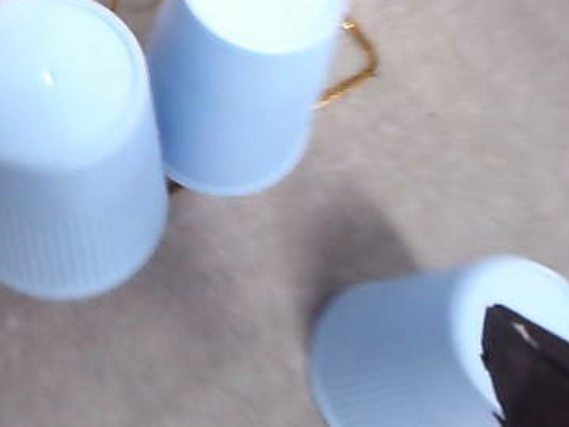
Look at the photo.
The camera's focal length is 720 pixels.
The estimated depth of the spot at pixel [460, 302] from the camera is 254 millimeters.
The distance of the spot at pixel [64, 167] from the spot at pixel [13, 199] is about 27 millimeters.
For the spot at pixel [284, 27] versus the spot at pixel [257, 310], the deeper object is the spot at pixel [257, 310].
